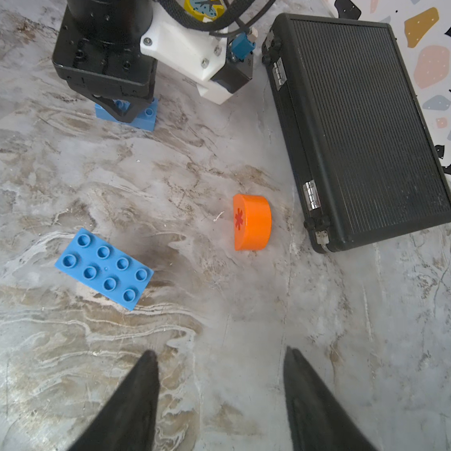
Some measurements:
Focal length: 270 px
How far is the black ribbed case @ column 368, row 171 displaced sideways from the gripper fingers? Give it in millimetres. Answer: 177 millimetres right
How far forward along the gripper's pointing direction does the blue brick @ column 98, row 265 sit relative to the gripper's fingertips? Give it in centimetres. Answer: 9.9 centimetres
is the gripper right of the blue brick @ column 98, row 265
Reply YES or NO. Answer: YES
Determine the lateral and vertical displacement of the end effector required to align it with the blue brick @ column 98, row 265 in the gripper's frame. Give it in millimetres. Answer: 95 millimetres left and 35 millimetres down
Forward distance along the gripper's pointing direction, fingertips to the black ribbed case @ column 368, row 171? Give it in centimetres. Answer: 25.7 centimetres
